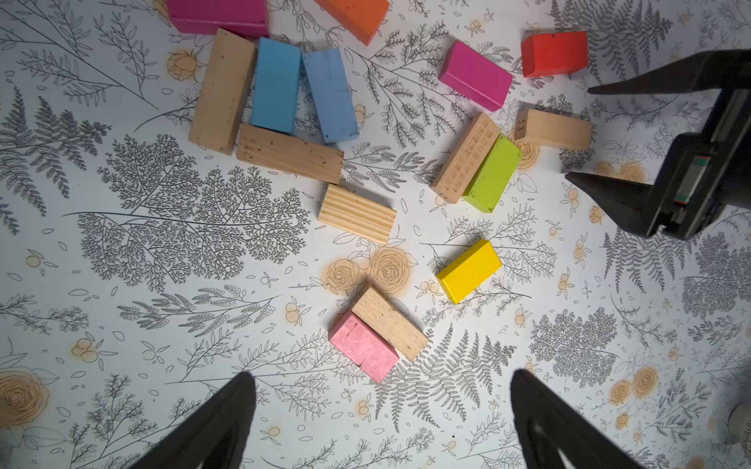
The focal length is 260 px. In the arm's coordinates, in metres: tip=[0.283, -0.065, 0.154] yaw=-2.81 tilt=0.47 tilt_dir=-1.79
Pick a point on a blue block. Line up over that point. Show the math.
Blue block: at (277, 69)
Where the gripper would land: (338, 282)
Gap right in the image ≈ -0.042 m
Gap up in the image ≈ 0.153 m
Image right, in the arm's axes = (cos(yaw), sin(yaw)) = (cos(-2.81), sin(-2.81)) = (-0.946, -0.326)
Image up, in the arm's axes = (-sin(yaw), cos(yaw)) = (0.326, -0.946)
Move = gap right × image right + gap up × image up = -0.042 × (-0.946, -0.326) + 0.153 × (0.326, -0.946) = (0.090, -0.131) m
Goal = tip + move = (0.283, -0.065) + (0.090, -0.131) = (0.373, -0.196) m
Distance to move = √(0.090² + (-0.131)²) = 0.159 m
Already lined up (within 0.02 m)? 0.159 ≥ 0.02, so no
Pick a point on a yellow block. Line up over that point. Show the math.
Yellow block: at (462, 276)
Where the gripper would land: (338, 282)
Gap right in the image ≈ 0.111 m
Gap up in the image ≈ 0.003 m
Image right, in the arm's axes = (cos(yaw), sin(yaw)) = (cos(-2.81), sin(-2.81)) = (-0.946, -0.326)
Image up, in the arm's axes = (-sin(yaw), cos(yaw)) = (0.326, -0.946)
Move = gap right × image right + gap up × image up = 0.111 × (-0.946, -0.326) + 0.003 × (0.326, -0.946) = (-0.104, -0.039) m
Goal = tip + move = (0.283, -0.065) + (-0.104, -0.039) = (0.179, -0.104) m
Distance to move = √((-0.104)² + (-0.039)²) = 0.111 m
Already lined up (within 0.02 m)? 0.111 ≥ 0.02, so no
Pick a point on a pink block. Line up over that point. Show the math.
Pink block: at (470, 74)
Where the gripper would land: (338, 282)
Gap right in the image ≈ 0.110 m
Gap up in the image ≈ 0.165 m
Image right, in the arm's axes = (cos(yaw), sin(yaw)) = (cos(-2.81), sin(-2.81)) = (-0.946, -0.326)
Image up, in the arm's axes = (-sin(yaw), cos(yaw)) = (0.326, -0.946)
Move = gap right × image right + gap up × image up = 0.110 × (-0.946, -0.326) + 0.165 × (0.326, -0.946) = (-0.050, -0.192) m
Goal = tip + move = (0.283, -0.065) + (-0.050, -0.192) = (0.233, -0.257) m
Distance to move = √((-0.050)² + (-0.192)²) = 0.198 m
Already lined up (within 0.02 m)? 0.198 ≥ 0.02, so no
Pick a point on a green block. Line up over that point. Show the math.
Green block: at (483, 192)
Where the gripper would land: (338, 282)
Gap right in the image ≈ 0.128 m
Gap up in the image ≈ 0.073 m
Image right, in the arm's axes = (cos(yaw), sin(yaw)) = (cos(-2.81), sin(-2.81)) = (-0.946, -0.326)
Image up, in the arm's axes = (-sin(yaw), cos(yaw)) = (0.326, -0.946)
Move = gap right × image right + gap up × image up = 0.128 × (-0.946, -0.326) + 0.073 × (0.326, -0.946) = (-0.097, -0.111) m
Goal = tip + move = (0.283, -0.065) + (-0.097, -0.111) = (0.186, -0.176) m
Distance to move = √((-0.097)² + (-0.111)²) = 0.147 m
Already lined up (within 0.02 m)? 0.147 ≥ 0.02, so no
